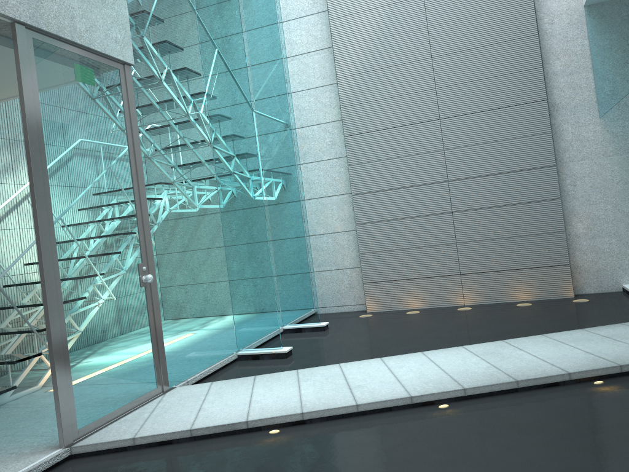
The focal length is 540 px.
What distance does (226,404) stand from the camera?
293cm

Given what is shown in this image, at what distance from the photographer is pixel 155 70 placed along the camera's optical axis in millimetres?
3696

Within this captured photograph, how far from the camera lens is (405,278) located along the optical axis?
5.55 metres

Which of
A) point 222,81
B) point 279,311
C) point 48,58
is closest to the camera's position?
point 48,58

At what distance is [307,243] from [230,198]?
1.07 meters

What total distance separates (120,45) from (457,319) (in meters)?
3.41

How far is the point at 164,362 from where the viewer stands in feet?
11.0

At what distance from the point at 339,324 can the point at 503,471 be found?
334cm

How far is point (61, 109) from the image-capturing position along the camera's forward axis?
2835 mm

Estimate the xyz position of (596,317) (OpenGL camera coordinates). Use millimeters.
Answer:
(2147, -763, -4142)

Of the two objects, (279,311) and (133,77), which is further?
(279,311)

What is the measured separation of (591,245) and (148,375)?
415cm

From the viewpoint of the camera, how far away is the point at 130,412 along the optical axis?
300 centimetres

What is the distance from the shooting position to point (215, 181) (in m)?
4.29

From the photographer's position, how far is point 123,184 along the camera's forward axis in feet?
10.6

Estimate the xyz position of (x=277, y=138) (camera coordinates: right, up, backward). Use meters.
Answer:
(-0.35, 0.74, -5.14)

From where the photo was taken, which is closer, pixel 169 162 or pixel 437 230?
pixel 169 162

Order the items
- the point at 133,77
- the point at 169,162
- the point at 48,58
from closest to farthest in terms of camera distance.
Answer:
the point at 48,58
the point at 133,77
the point at 169,162

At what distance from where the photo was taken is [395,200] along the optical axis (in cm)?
558

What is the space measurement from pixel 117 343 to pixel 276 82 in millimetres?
2986

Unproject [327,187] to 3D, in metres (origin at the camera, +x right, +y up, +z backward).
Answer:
(0.14, 0.32, -5.99)

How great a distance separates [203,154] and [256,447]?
2.36 metres
